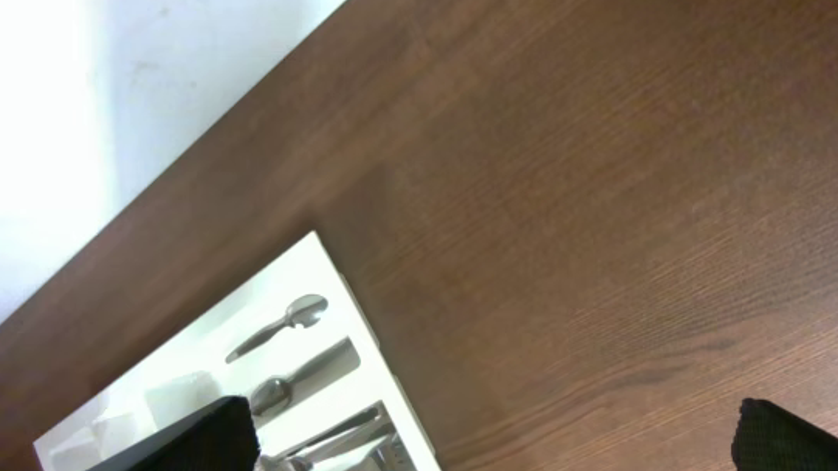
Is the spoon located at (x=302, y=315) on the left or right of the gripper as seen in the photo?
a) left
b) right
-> a)
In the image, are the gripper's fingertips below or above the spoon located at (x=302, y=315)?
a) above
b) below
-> b)
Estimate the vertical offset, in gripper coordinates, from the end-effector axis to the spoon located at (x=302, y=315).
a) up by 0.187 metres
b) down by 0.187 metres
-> b)
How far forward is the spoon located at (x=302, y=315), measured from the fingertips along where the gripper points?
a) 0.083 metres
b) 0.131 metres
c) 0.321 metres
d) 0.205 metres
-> c)
